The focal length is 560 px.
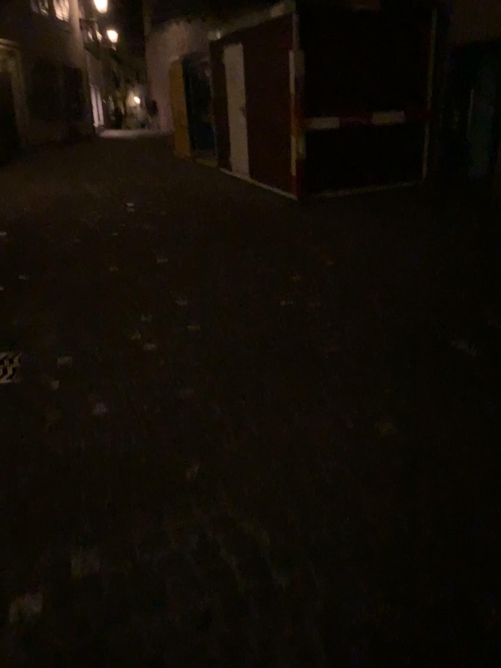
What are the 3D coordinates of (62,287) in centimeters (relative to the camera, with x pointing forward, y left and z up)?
(465, 156, 33)

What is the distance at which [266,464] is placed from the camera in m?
2.23

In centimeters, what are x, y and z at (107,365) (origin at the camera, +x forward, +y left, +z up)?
(318, 81, -22)

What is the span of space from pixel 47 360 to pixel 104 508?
4.97 ft

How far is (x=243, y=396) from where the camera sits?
2748 mm

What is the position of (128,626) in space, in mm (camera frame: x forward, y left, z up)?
(1578, 345, -849)

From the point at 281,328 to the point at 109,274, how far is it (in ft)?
6.72

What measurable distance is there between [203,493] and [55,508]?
55 centimetres

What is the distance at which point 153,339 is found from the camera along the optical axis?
3.48 m

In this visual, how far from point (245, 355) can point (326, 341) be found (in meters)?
0.49

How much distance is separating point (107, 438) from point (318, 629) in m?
1.29

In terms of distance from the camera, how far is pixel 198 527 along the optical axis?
1.92 meters

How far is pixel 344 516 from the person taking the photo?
6.35ft

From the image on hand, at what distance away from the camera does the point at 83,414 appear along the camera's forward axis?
2.69m

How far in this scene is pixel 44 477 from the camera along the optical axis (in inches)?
88.1

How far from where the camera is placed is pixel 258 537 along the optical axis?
1.87 metres

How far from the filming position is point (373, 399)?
8.65 feet
